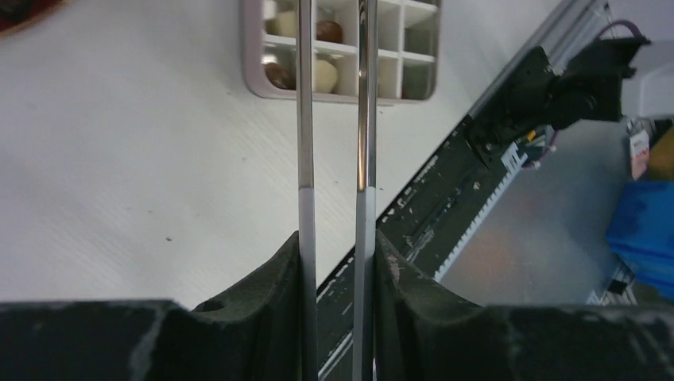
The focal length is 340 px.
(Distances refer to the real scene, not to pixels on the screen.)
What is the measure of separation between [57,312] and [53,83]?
29.5 cm

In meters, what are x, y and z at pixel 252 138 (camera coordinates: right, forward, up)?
(-0.084, 0.320, 0.050)

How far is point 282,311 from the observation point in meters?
0.071

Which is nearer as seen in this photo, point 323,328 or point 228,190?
point 228,190

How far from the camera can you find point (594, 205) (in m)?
0.625

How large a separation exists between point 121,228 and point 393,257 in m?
0.258

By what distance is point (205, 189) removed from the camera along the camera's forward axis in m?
0.304

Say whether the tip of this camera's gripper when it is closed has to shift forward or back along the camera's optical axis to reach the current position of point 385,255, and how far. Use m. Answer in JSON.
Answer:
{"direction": "back", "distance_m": 0.041}

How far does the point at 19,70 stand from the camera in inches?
9.38

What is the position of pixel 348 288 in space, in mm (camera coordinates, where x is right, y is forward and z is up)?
(7, 384, -108)

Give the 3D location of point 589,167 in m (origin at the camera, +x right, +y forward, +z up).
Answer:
(0.440, 0.607, 0.043)

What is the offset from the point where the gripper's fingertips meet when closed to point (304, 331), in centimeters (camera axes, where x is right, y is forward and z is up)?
(-1.0, -4.0, -2.6)

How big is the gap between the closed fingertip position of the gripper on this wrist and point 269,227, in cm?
20.0

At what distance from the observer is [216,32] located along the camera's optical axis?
0.975ft

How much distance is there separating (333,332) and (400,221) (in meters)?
0.148

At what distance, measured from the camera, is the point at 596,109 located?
14.60 inches

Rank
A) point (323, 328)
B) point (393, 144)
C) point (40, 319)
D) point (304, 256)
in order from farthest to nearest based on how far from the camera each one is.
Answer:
point (393, 144) > point (323, 328) > point (304, 256) > point (40, 319)

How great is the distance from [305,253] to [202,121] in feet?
0.748

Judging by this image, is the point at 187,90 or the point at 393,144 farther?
the point at 393,144

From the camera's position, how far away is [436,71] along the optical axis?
345 mm

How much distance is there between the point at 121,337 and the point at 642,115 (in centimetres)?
46.3

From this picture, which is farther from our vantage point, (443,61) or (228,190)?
(443,61)

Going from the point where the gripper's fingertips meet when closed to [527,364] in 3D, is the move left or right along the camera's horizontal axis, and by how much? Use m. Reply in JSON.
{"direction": "right", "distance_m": 0.019}

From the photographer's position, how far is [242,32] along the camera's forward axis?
12.08 inches

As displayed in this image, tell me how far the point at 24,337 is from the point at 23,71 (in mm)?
300

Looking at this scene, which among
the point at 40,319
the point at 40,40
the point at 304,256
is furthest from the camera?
the point at 40,40

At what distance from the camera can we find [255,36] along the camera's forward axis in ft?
0.893
